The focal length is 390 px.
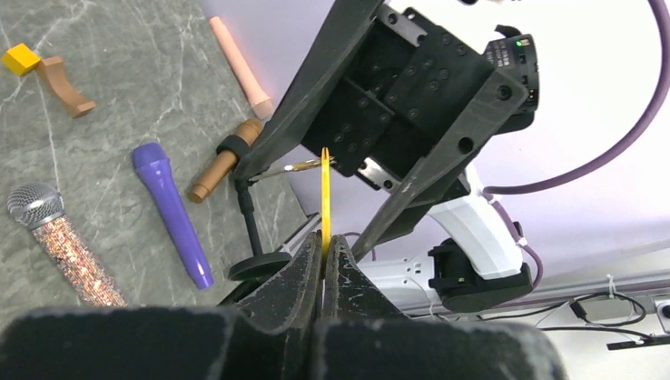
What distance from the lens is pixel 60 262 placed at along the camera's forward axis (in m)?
0.455

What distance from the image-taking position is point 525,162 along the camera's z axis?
2.459ft

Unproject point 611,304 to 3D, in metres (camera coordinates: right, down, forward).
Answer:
(0.507, 0.209, 0.697)

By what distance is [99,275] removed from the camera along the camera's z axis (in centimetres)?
47.5

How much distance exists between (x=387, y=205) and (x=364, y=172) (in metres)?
0.068

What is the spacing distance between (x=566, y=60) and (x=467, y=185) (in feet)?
1.488

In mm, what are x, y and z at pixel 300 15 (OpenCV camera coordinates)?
(-69, -347, 782)

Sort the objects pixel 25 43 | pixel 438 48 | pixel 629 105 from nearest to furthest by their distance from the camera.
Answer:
pixel 438 48 → pixel 25 43 → pixel 629 105

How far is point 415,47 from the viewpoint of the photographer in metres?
0.216

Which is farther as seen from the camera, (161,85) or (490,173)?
(490,173)

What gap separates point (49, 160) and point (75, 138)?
48 mm

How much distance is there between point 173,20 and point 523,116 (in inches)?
27.27

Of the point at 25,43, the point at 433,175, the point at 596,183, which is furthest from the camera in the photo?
the point at 596,183

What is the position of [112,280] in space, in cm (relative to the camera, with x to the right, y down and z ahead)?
(-27.7, 11.2, 49.0)

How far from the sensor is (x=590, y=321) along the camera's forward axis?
632 millimetres

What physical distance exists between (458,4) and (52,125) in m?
0.533

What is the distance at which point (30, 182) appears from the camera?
1.571 feet

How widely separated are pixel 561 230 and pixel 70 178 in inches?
33.57

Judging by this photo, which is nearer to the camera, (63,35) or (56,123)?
(56,123)

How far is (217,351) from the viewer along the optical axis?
3.3 centimetres

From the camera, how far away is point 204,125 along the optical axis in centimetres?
74.0

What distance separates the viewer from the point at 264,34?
2.715 ft
